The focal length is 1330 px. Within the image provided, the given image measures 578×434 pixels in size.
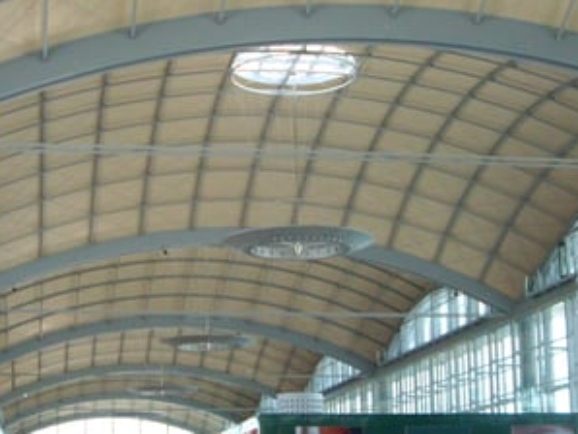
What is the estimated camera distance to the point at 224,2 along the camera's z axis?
37.2m

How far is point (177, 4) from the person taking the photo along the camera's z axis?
37.2 m

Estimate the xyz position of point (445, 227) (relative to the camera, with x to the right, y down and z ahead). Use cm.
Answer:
(709, 49, 6084)

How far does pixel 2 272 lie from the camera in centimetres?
6051

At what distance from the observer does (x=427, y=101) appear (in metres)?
50.1

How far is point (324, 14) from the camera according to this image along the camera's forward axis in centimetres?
3825

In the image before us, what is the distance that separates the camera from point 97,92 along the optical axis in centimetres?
4609

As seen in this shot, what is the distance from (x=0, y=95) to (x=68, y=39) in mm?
2488

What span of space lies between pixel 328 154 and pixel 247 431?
9.47 metres

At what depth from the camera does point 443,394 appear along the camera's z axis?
245ft

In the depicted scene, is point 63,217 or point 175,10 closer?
point 175,10

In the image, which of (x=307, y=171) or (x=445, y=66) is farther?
(x=307, y=171)

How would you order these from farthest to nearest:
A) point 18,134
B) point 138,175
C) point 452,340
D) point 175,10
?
point 452,340
point 138,175
point 18,134
point 175,10

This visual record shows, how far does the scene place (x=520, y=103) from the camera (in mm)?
49495

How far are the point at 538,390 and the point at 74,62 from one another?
3205 centimetres

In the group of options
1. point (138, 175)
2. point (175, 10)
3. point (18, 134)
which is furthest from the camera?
point (138, 175)

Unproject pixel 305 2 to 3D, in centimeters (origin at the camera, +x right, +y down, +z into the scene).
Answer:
(46, -607, 3789)

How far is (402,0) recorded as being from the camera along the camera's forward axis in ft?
125

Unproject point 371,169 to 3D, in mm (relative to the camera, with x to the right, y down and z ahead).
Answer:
(3520, -2030, 57214)

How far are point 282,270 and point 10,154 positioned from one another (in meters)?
29.0

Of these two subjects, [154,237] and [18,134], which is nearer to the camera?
[18,134]

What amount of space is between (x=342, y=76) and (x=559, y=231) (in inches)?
653

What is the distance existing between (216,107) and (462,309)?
2543 cm
